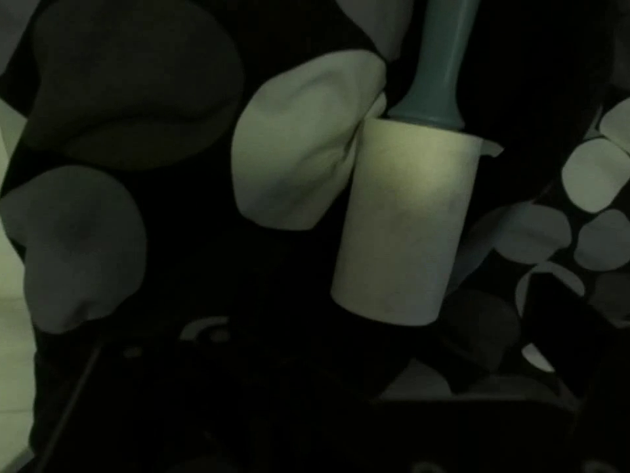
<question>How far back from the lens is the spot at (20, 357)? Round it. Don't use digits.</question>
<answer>Twelve inches</answer>
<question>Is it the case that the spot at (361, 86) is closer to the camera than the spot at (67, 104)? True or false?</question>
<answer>False</answer>
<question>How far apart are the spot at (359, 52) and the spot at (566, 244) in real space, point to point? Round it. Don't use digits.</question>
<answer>Nine inches</answer>
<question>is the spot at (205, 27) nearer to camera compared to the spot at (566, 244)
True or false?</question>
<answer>True</answer>
